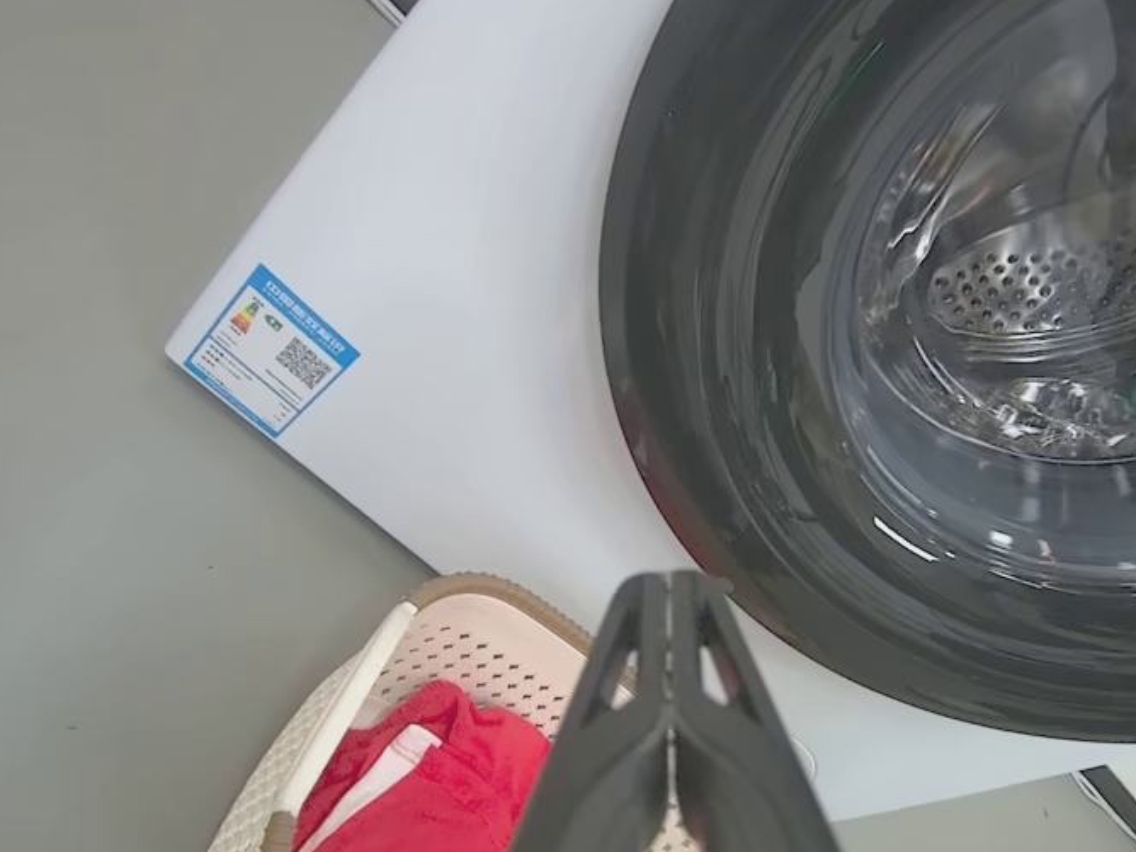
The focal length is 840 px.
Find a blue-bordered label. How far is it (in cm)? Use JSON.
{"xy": [269, 359], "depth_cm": 53.8}
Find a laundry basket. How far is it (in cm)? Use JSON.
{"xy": [473, 631], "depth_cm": 50.8}
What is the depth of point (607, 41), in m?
0.35
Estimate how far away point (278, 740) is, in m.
0.47
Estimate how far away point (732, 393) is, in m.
0.43
